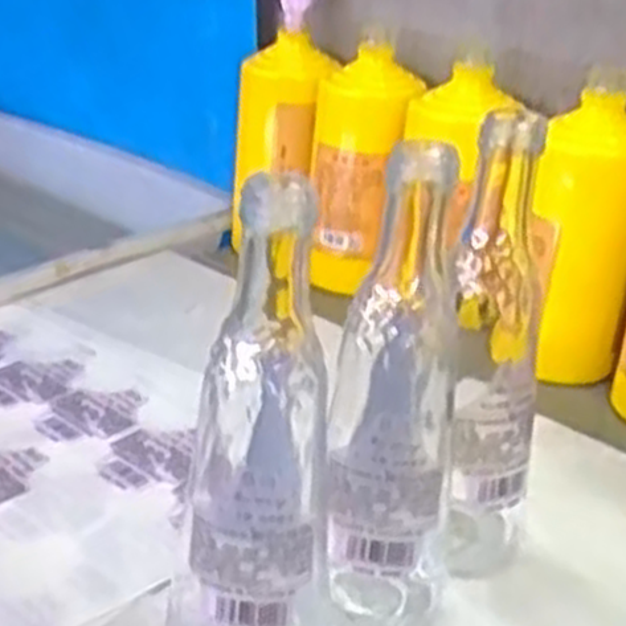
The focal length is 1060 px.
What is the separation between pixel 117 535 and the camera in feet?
1.707

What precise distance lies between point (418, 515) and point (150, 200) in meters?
0.757

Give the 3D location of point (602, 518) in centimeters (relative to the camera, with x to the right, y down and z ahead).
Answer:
(14.9, 10.8, 58.3)

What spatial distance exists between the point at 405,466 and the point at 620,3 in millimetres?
418

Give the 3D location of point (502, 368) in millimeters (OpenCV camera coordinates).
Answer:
(82, 25, 487)

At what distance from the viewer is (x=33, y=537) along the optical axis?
0.513 meters

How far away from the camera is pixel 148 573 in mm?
495

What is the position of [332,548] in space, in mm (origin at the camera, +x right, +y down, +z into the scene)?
(7, 100, 453)

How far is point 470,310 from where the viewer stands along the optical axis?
0.479 metres

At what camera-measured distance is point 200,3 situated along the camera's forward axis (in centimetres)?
125.4

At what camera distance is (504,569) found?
533 mm

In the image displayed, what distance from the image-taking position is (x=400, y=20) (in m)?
0.844

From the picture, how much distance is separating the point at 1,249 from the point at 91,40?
1.118 ft

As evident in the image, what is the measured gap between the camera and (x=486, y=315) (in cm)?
48.1

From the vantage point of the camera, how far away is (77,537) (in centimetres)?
51.5

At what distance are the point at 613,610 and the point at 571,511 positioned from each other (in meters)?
0.076

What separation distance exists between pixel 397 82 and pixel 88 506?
44.3 cm

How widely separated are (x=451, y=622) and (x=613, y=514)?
0.143 meters
